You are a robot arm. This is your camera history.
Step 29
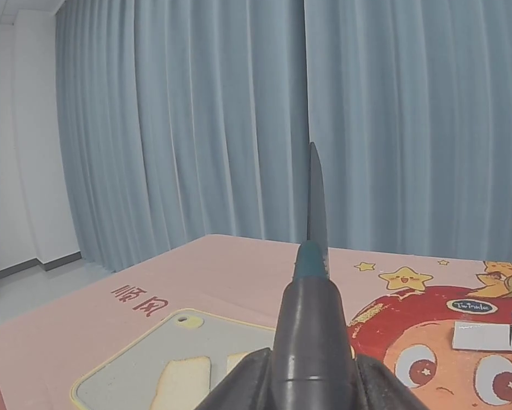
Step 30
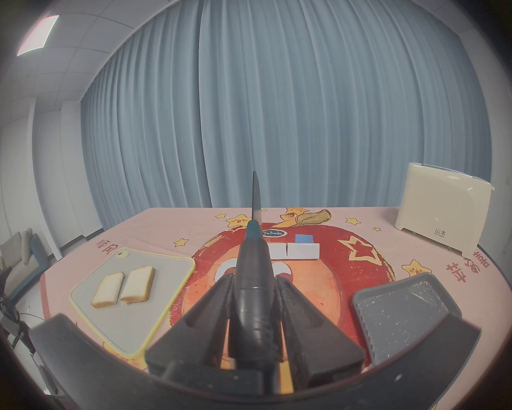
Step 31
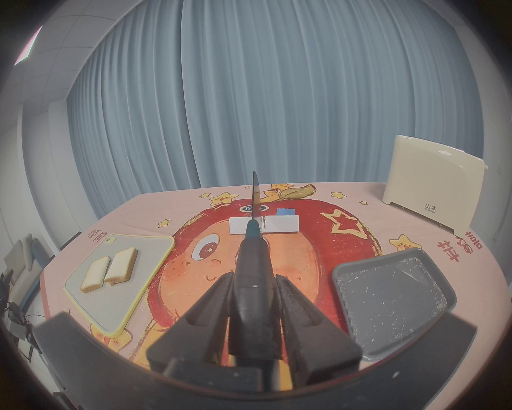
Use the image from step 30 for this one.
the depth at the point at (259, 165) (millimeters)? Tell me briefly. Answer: Maybe 919 mm.
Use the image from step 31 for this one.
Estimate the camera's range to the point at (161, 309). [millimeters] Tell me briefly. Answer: Around 119 mm.
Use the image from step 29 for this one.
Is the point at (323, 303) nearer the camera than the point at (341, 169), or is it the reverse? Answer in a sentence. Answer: It looks like the point at (323, 303) is nearer.
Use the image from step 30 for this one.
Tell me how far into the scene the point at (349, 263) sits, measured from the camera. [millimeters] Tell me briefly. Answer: Approximately 198 mm.
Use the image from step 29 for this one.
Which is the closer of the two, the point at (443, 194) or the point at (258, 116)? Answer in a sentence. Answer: That's the point at (443, 194).
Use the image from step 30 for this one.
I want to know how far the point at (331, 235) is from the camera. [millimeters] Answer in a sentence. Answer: It's about 282 mm away.
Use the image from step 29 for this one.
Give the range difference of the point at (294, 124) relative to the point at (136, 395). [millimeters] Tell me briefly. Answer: Roughly 831 mm.
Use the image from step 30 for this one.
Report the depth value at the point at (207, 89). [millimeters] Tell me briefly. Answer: Somewhere near 779 mm.
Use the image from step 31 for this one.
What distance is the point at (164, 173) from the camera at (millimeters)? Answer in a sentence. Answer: It's about 1070 mm away.
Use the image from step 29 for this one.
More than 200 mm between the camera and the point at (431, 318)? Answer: Yes
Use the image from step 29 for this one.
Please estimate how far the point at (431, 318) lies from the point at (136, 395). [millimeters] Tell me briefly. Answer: Looks like 339 mm.
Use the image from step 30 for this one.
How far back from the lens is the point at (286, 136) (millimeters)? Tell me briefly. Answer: Maybe 814 mm.
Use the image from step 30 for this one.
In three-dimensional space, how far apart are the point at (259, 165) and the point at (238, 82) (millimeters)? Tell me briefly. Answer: Best guess: 601 mm.
